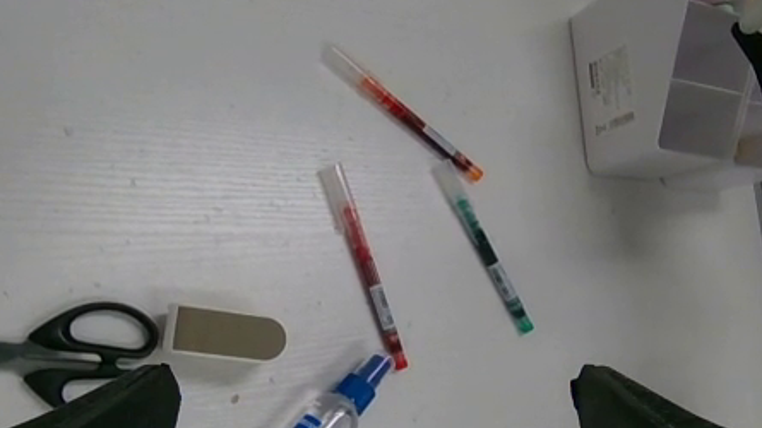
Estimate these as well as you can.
**Would someone who claims the scissors lies left of the image centre be mistaken?**
no

**Would moving the gripper right in the camera's view bring it closer to the scissors?**
no

